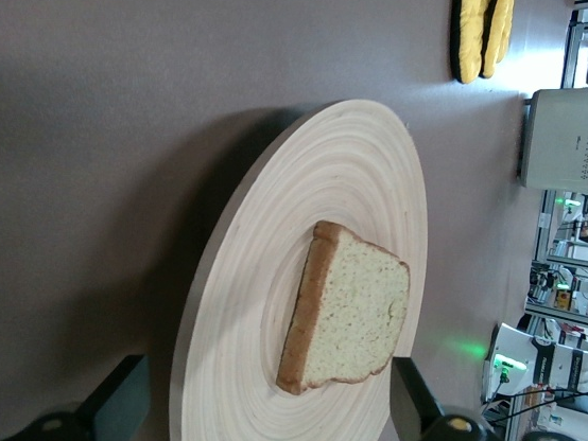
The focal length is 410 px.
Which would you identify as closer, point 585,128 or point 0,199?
point 0,199

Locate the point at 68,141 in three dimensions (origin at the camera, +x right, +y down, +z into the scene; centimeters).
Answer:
(-9.0, -3.2, 16.4)

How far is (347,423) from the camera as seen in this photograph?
360mm

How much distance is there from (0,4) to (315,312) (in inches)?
8.68

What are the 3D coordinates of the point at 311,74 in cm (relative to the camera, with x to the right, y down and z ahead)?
(1.2, -10.2, 28.9)

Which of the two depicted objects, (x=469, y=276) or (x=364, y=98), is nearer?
(x=364, y=98)

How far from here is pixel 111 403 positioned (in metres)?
0.121

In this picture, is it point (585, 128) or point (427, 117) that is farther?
point (585, 128)

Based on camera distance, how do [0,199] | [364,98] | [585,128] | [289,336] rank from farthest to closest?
[585,128] > [364,98] > [289,336] > [0,199]

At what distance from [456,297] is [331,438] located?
18.47 inches

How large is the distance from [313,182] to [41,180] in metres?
0.150

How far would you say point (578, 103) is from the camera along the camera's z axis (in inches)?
37.09

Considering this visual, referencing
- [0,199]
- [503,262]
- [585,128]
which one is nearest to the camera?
[0,199]

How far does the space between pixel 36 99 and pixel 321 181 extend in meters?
0.163

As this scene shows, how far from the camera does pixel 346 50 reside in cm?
32.0

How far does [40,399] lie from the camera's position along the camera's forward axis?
169 millimetres

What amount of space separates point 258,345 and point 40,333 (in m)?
0.120

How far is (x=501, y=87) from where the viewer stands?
2.527 feet

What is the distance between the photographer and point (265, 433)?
26.8 cm

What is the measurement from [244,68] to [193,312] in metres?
0.141

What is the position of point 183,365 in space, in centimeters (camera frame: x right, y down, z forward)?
(-4.8, 6.3, 17.7)

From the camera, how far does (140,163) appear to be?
0.192 m

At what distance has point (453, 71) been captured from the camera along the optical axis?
1.742ft
